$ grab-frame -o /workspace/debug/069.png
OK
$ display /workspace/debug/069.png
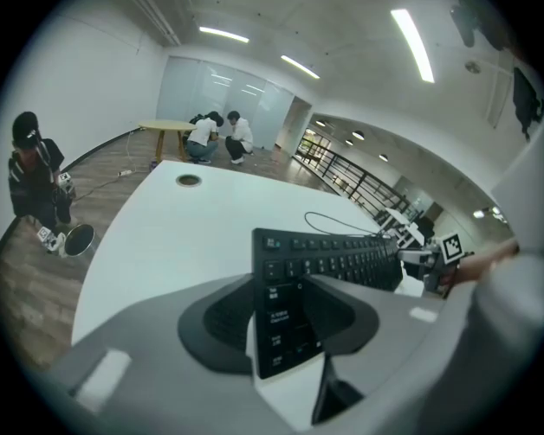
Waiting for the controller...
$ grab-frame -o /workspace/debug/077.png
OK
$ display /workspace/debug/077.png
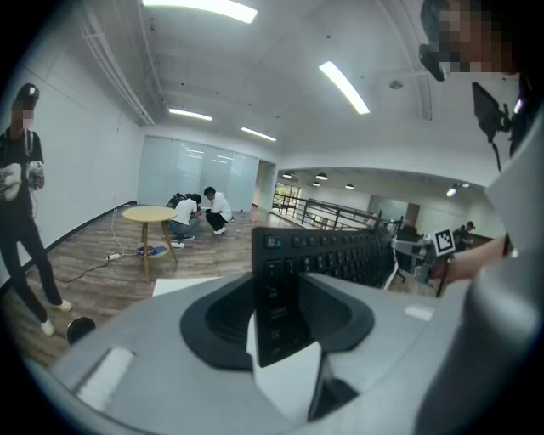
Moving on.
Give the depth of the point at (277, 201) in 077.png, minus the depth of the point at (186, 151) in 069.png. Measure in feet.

11.8

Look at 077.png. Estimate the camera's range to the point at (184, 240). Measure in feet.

6.1

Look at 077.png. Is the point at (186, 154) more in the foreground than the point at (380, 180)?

yes

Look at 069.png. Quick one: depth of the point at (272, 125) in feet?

12.2

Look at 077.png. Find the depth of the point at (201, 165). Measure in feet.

11.7

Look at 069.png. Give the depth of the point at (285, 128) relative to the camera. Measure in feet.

15.6

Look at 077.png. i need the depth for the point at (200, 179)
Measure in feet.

12.0

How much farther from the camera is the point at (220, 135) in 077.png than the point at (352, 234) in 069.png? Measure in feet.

10.6

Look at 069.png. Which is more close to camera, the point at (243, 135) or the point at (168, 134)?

point at (243, 135)

